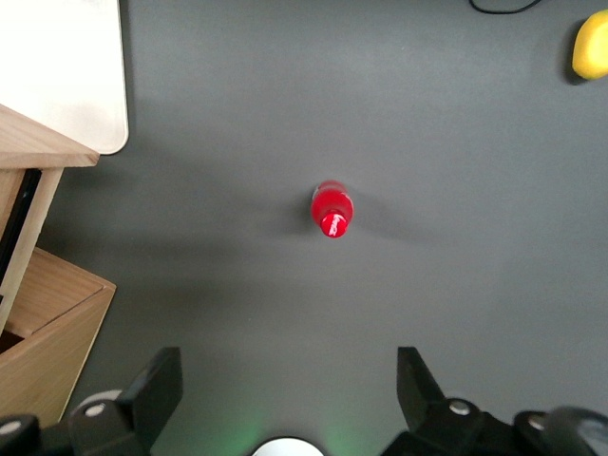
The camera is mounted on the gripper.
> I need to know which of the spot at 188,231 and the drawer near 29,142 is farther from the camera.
My answer is the spot at 188,231.
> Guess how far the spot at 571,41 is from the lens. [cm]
Looks like 50.3 centimetres.
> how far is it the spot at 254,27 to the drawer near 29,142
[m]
Somewhere around 0.326 metres.
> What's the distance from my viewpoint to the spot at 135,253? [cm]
About 59.0 centimetres from the camera.
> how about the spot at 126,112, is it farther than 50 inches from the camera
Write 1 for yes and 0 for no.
0
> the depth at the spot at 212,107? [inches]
The spot at 212,107 sits about 21.0 inches away.
